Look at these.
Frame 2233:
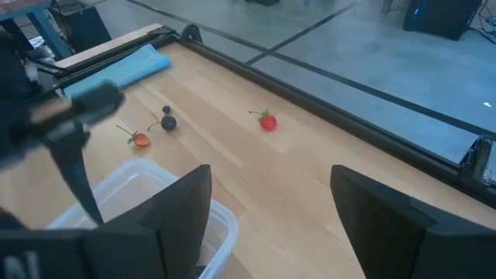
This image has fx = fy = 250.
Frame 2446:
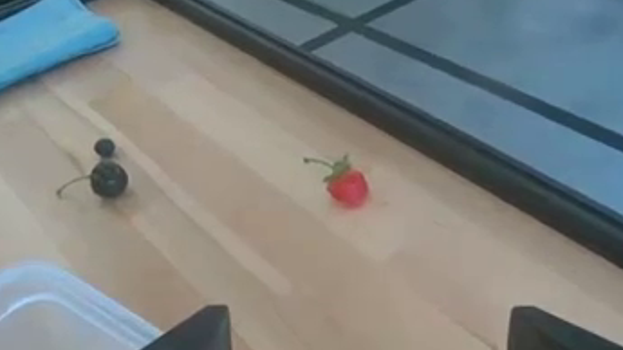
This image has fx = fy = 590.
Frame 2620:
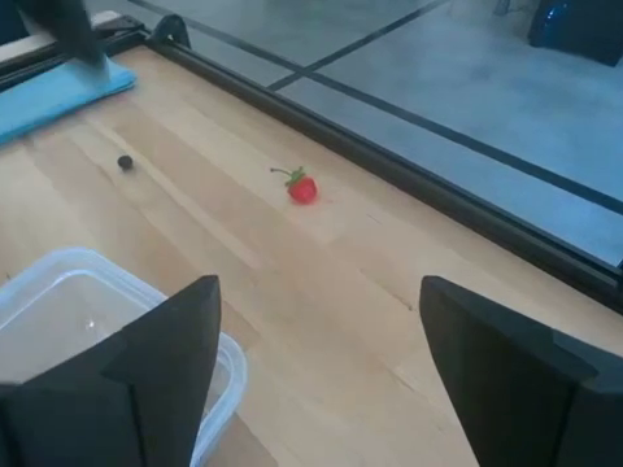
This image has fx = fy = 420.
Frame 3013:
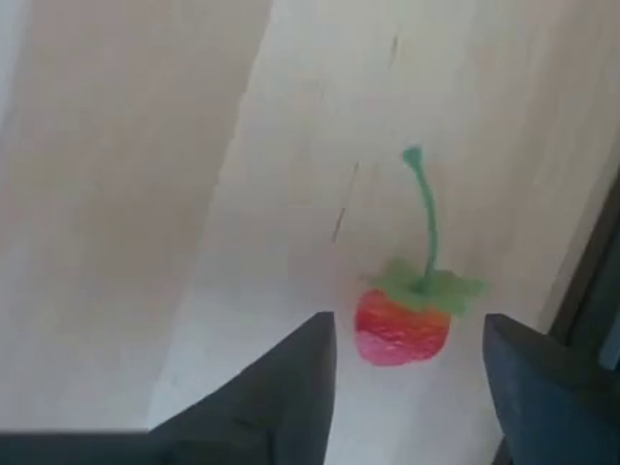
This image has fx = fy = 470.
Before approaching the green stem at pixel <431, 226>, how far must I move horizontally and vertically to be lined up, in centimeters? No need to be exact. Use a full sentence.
Relative to where the gripper currently aims, the green stem at pixel <431, 226> lies 1 centimetre to the right and 2 centimetres up.

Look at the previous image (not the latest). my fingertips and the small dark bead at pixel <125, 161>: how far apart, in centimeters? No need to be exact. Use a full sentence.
The distance separating the small dark bead at pixel <125, 161> from the fingertips is 41 centimetres.

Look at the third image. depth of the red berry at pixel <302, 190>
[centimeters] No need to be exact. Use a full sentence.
By my estimate, the red berry at pixel <302, 190> is 41 centimetres from the camera.

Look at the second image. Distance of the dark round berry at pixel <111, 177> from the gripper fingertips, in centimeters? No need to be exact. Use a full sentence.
The dark round berry at pixel <111, 177> is located 37 centimetres from the end effector's fingertips.

